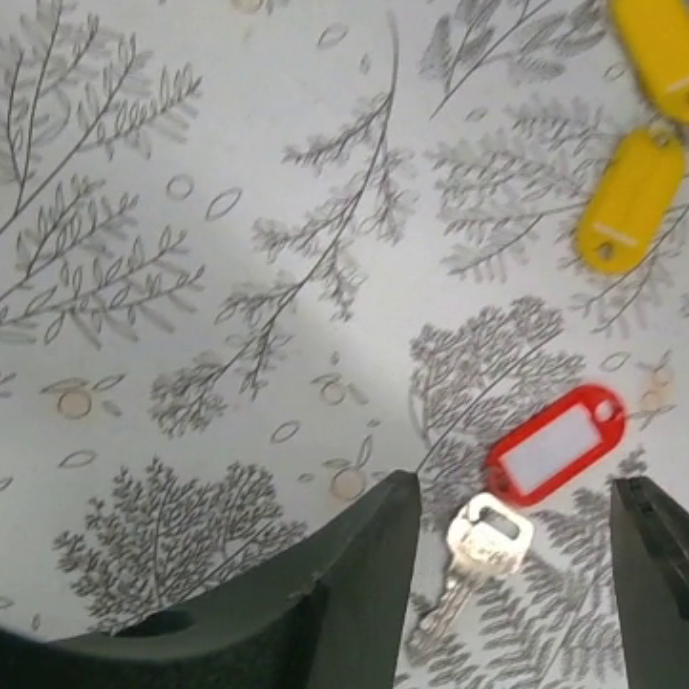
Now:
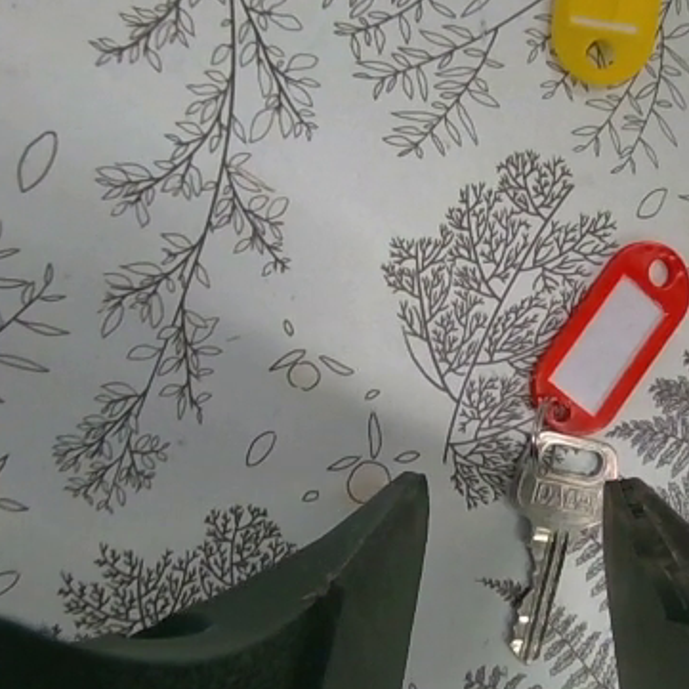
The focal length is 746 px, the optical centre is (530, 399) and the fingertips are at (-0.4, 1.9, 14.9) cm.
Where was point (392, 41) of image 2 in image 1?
[470, 202]
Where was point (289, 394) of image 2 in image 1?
[318, 402]
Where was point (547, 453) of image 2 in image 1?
[481, 511]
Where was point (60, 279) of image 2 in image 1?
[205, 277]
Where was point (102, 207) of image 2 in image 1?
[249, 243]
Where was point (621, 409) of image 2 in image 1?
[546, 498]
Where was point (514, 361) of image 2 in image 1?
[480, 436]
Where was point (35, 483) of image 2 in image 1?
[132, 400]
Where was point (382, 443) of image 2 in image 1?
[368, 460]
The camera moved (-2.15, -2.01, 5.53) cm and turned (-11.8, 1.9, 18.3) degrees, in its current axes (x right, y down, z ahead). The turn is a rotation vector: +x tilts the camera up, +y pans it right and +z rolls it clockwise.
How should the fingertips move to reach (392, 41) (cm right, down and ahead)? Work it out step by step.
Same point in image 1: (470, 202)
Lens distortion: small
Without the rotation = (470, 202) rotated by (11.8, -1.9, -18.3) degrees = (350, 63)
Shift in x = 350 − 392 = -42 px
Pixels from centre = 350 − 530 = -180 px
Depth = (focal length × move right − pixels from centre × move ahead) ÷ shift = (746 × (-2.15) − (-180) × 5.53) ÷ (-42) = (-1603.9 − (-995.4)) ÷ (-42) = -608.5 ÷ (-42) = 14.5 cm
Right of the camera = (x − centre x) × depth ÷ focal length = (392 − 530) × 14.5 ÷ 746 = -2.7 cm
Down from the camera = (y − centre y) × depth ÷ focal length = (41 − 399) × 14.5 ÷ 746 = -7.0 cm
From the fingertips = (right, down, depth) − fingertips = (-2.7, -7.0, 14.5) − (-0.4, 1.9, 14.9) = (-2.3, -8.9, -0.4) cm
Between the fingers? no
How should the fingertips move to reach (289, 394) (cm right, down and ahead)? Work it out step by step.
Same point in image 1: (318, 402)
Lens distortion: small
Without the rotation = (318, 402) rotated by (11.8, -1.9, -18.3) degrees = (276, 321)
Shift in y = 321 − 394 = -73 px
Pixels from centre = 321 − 399 = -78 px
Depth = (focal length × move down − pixels from centre × move ahead) ÷ shift = (746 × (-2.01) − (-78) × 5.53) ÷ (-73) = (-1499.46 − (-431.34)) ÷ (-73) = -1068.12 ÷ (-73) = 14.6 cm
Right of the camera = (x − centre x) × depth ÷ focal length = (289 − 530) × 14.6 ÷ 746 = -4.7 cm
Down from the camera = (y − centre y) × depth ÷ focal length = (394 − 399) × 14.6 ÷ 746 = -0.1 cm
From the fingertips = (right, down, depth) − fingertips = (-4.7, -0.1, 14.6) − (-0.4, 1.9, 14.9) = (-4.3, -2.0, -0.3) cm
Between the fingers? maybe
